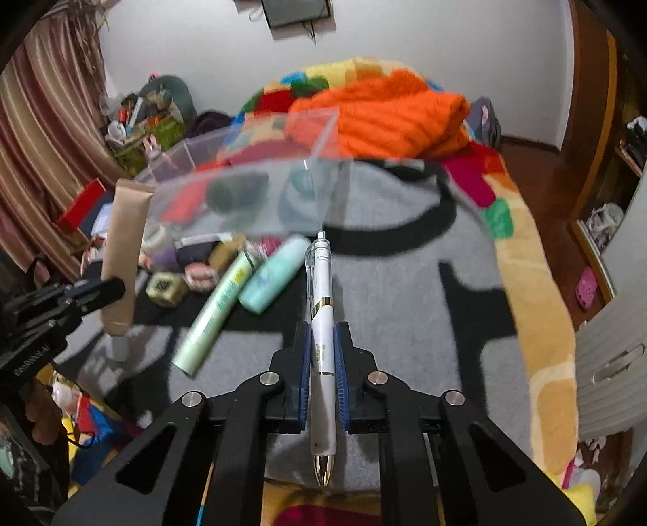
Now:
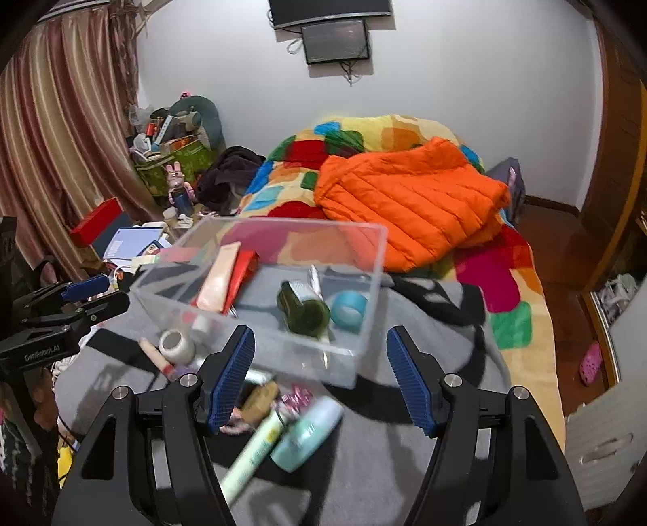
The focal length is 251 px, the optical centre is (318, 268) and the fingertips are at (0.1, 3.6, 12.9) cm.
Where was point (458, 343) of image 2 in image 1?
[424, 194]
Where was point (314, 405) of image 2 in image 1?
[282, 247]
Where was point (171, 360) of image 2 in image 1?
[150, 251]
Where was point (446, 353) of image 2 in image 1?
[412, 199]
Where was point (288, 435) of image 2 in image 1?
[256, 274]
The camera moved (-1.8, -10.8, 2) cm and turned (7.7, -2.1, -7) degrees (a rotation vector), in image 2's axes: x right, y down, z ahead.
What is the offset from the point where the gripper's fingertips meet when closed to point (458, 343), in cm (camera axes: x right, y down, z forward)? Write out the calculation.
Match in image 1: (424, 194)
Lens distortion: too large to triangulate
Depth by eye ~ 21.8 cm
Right of the camera ~ 14.3 cm
Down from the camera ~ 7.6 cm
Offset = (right, down, depth) - fingertips = (14.3, 7.6, 21.8) - (0.1, 3.6, 12.9) = (14.2, 4.0, 8.9) cm
Between the fingers? no
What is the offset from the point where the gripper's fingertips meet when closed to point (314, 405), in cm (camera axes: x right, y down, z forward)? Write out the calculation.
Match in image 1: (282, 247)
Lens distortion: too large to triangulate
Depth by eye ~ 18.8 cm
Right of the camera ~ -0.3 cm
Down from the camera ~ 11.5 cm
Offset = (right, down, depth) - fingertips = (-0.3, 11.5, 18.8) - (0.1, 3.6, 12.9) = (-0.4, 7.9, 5.9) cm
Between the fingers? no
